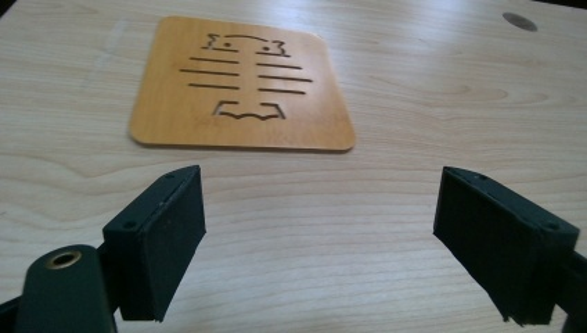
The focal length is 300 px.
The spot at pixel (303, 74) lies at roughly 240 mm from the camera.
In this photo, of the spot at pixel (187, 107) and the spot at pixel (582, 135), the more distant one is the spot at pixel (582, 135).
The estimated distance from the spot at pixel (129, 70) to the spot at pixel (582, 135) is 387 mm.
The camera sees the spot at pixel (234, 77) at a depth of 222 mm.
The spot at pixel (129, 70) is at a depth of 213 mm.
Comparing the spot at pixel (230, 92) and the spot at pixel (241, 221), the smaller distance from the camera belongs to the spot at pixel (241, 221).
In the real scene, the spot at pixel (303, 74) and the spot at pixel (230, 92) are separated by 64 mm, point to point.
